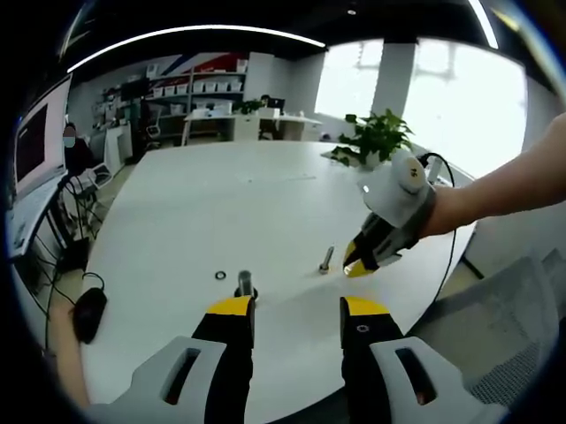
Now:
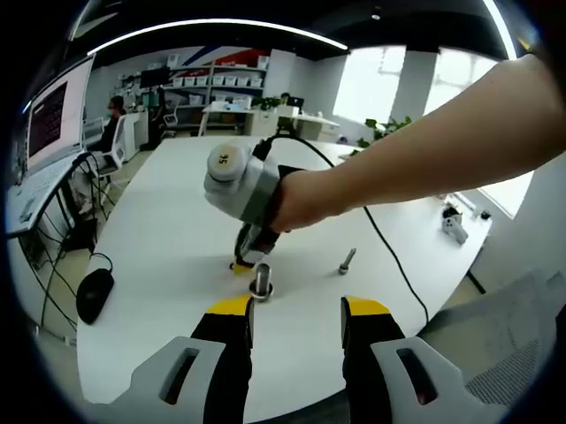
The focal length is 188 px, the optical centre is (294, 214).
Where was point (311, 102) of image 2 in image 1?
[292, 101]
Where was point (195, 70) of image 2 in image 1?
[174, 79]
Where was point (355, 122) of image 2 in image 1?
[336, 118]
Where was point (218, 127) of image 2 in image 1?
[201, 135]
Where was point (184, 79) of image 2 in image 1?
[164, 89]
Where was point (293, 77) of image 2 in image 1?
[272, 78]
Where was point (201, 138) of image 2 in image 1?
[185, 147]
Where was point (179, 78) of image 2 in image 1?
[160, 88]
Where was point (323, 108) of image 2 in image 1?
[304, 107]
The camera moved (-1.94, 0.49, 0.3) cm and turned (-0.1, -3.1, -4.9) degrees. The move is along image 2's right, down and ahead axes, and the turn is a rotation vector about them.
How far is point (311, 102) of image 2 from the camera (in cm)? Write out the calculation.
Same point in image 1: (292, 101)
Lens distortion: too large to triangulate
Estimated depth: about 484.0 cm
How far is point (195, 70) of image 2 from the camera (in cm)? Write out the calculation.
Same point in image 1: (174, 79)
Lens distortion: too large to triangulate
Estimated depth: about 342.7 cm
